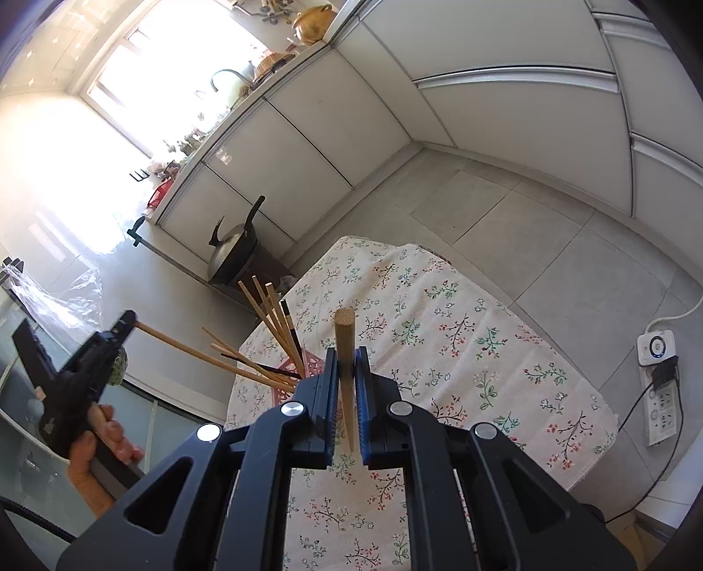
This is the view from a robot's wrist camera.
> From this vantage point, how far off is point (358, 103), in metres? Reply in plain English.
The estimated depth of point (358, 103) from the camera is 1.052 metres.
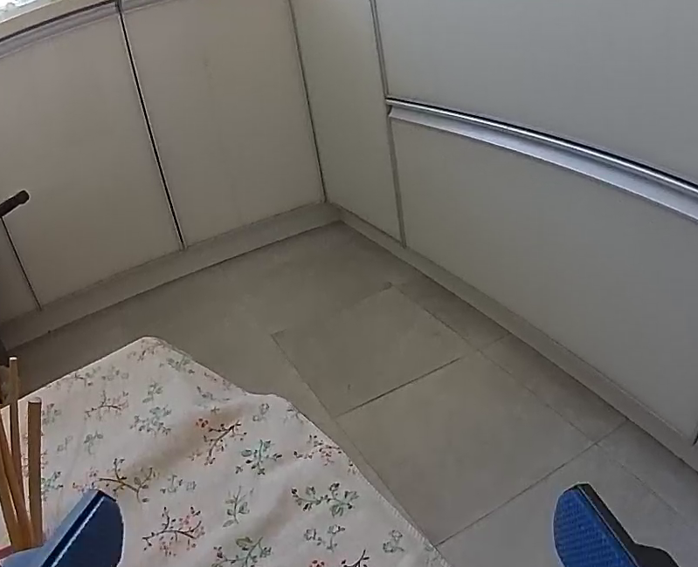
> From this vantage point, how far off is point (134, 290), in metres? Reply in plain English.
The estimated depth of point (134, 290) from the camera is 1.330 metres.
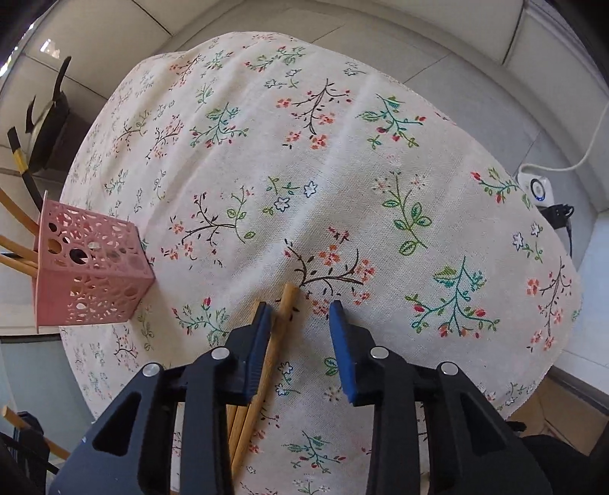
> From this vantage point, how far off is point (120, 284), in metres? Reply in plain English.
The estimated depth of point (120, 284) from the camera is 0.136 metres.
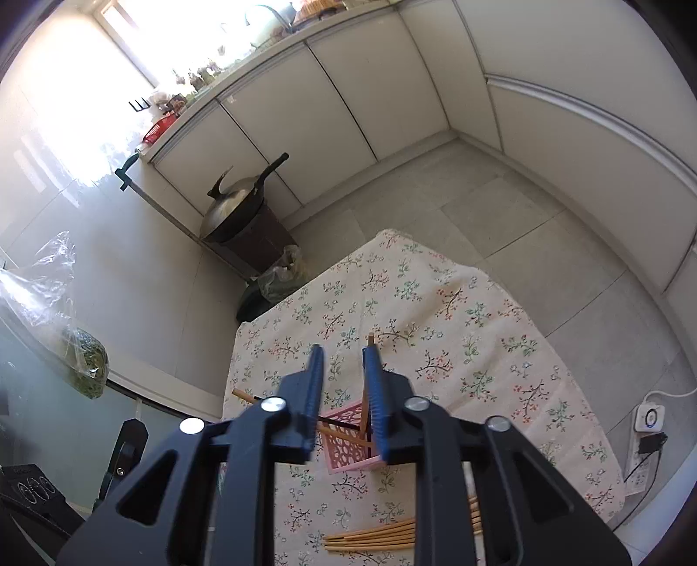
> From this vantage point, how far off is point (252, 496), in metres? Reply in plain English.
The estimated depth of point (252, 496) from the camera is 0.044 metres.
